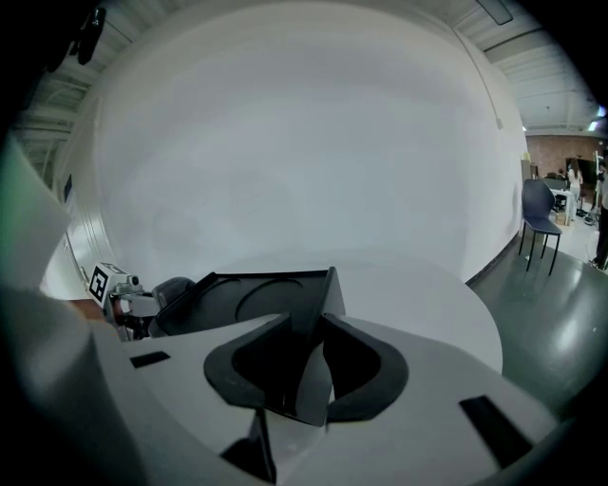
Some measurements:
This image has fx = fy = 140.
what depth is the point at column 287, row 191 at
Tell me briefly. From the viewpoint of this photo, the point at column 287, row 191 is 469 mm away.
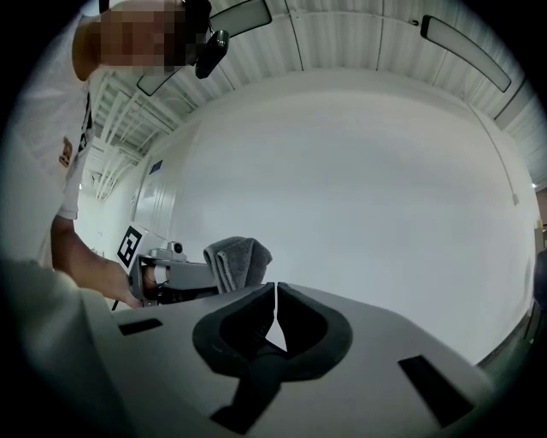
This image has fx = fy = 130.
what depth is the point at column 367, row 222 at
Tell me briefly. From the viewpoint of this photo, the point at column 367, row 222 is 440 mm away.
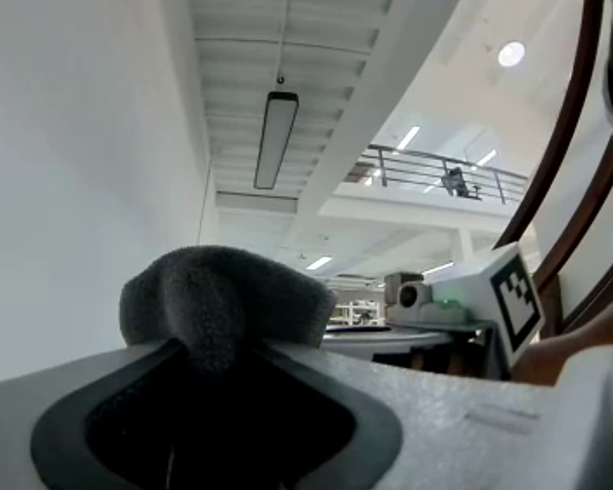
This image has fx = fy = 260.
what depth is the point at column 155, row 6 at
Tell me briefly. From the viewpoint of this photo, the point at column 155, row 6 is 584 mm away.
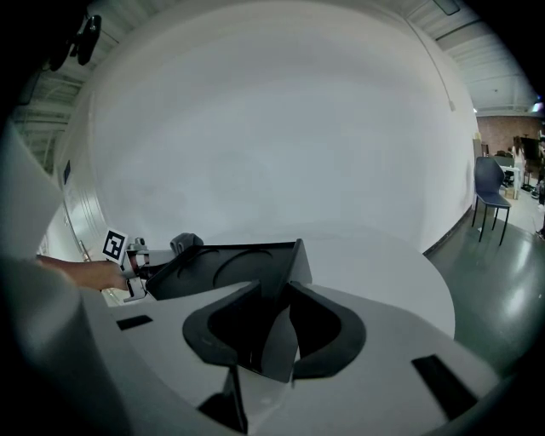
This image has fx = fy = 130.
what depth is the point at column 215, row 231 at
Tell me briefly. From the viewpoint of this photo, the point at column 215, row 231 is 534 mm away.
